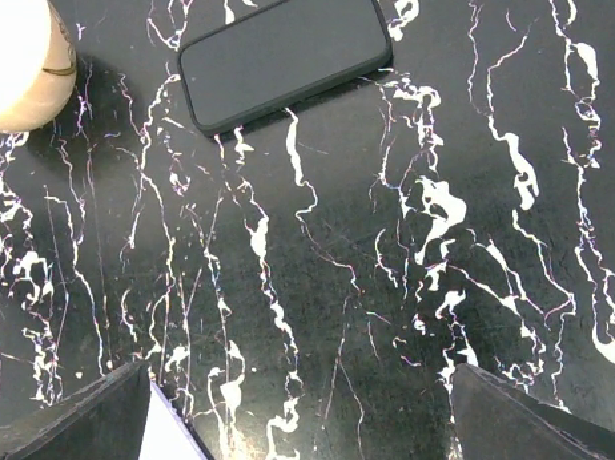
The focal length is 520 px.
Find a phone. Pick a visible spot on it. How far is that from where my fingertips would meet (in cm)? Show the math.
Where the fingertips would meet: pixel (298, 376), depth ≈ 14.9 cm
Phone: pixel (321, 37), depth ≈ 36.4 cm
Forward = object depth - fingertip depth = 36.4 - 14.9 = 21.5 cm
Right of the fingertips ≈ 1.3 cm
Down from the fingertips ≈ -21.0 cm
Total distance = √(forward² + right² + down²) = √(21.5² + 1.3² + (-21.0)²) = 30.1 cm
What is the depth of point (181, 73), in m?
0.388
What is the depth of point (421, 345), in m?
0.332
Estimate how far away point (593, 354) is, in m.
0.308
